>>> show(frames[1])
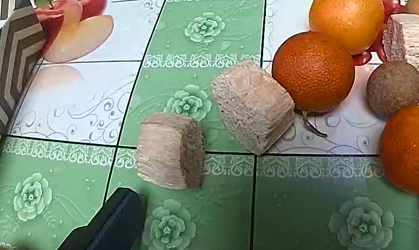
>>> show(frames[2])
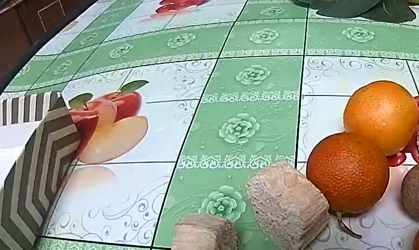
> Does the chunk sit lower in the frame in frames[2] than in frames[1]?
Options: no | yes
yes
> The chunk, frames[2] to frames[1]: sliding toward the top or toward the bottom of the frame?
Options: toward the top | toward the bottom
toward the top
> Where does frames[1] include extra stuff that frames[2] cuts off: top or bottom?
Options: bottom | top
bottom
